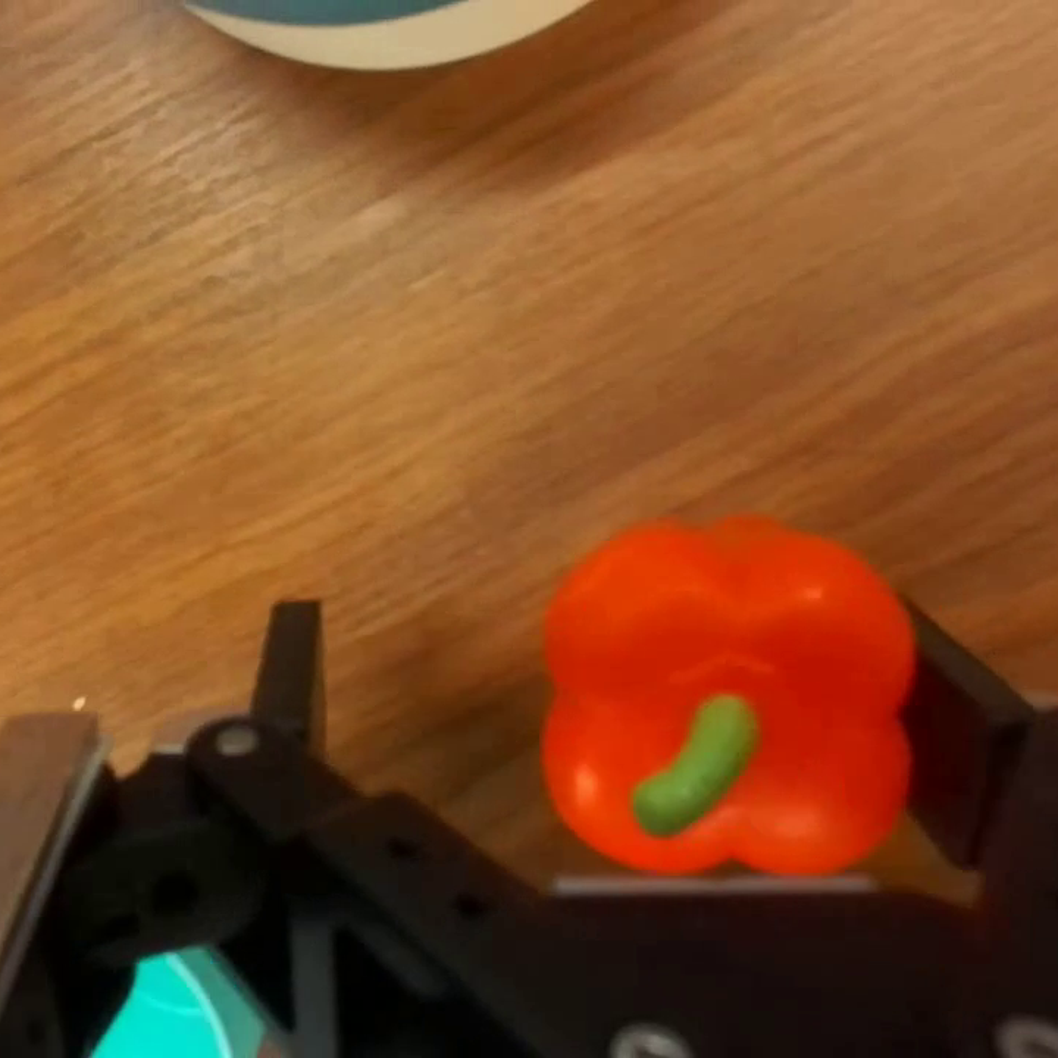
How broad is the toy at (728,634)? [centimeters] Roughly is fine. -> 4 centimeters
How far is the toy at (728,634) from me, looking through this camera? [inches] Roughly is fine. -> 5 inches
